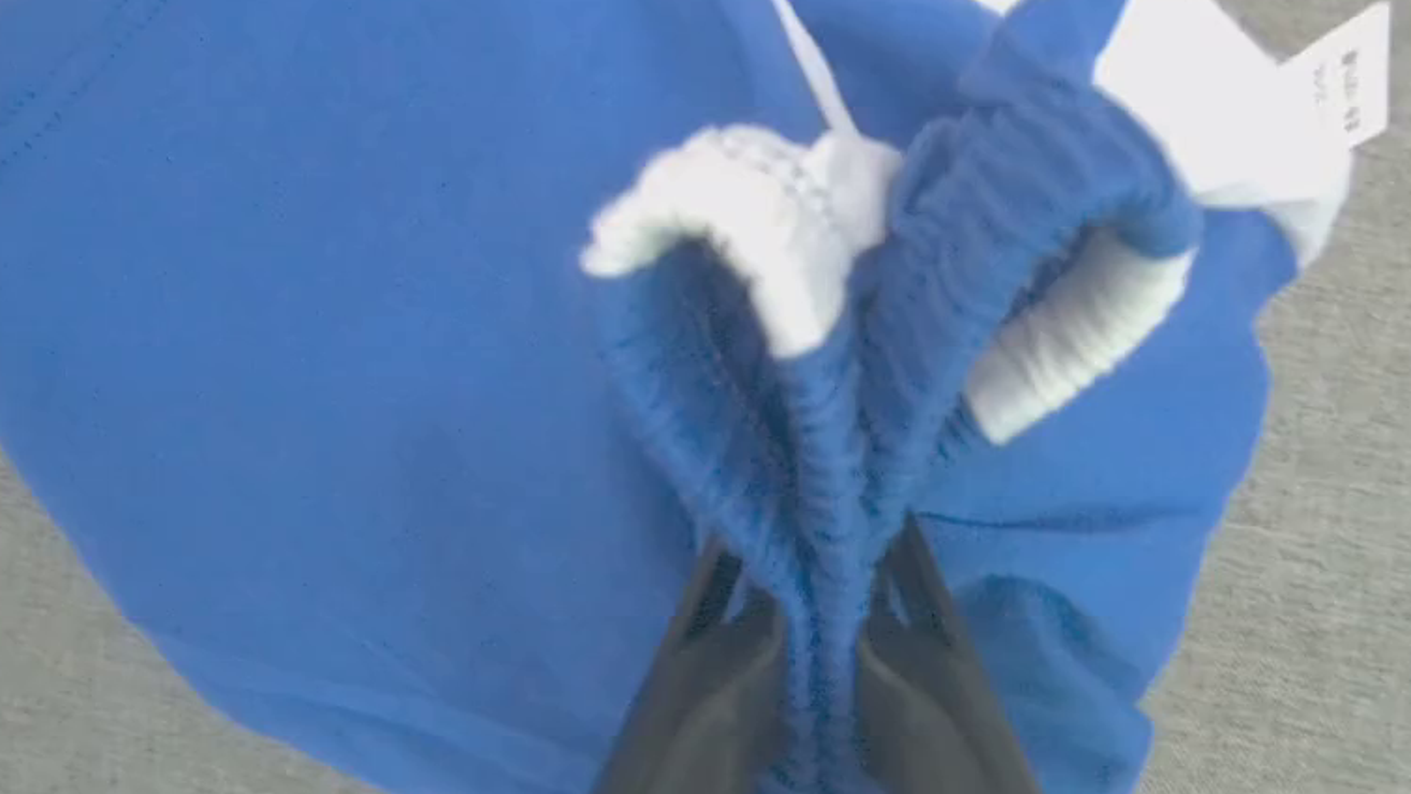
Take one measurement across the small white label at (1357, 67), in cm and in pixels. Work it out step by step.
Physical size: about 1.7 cm
Edge pixels: (1332, 31), (1388, 110)
Size in pixels = sqrt((1388 - 1332)^2 + (110 - 31)^2) = 97 px
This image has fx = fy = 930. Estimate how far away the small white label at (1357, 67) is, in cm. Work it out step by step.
Distance = focal length * physical size / size in pixels = 930 * 1.7 / 97 = 16.3 cm
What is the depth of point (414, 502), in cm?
15.1
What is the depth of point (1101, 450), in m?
0.107
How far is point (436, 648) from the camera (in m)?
0.153
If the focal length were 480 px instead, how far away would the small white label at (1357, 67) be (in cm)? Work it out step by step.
Distance = focal length * physical size / size in pixels = 480 * 1.7 / 97 = 8.4 cm
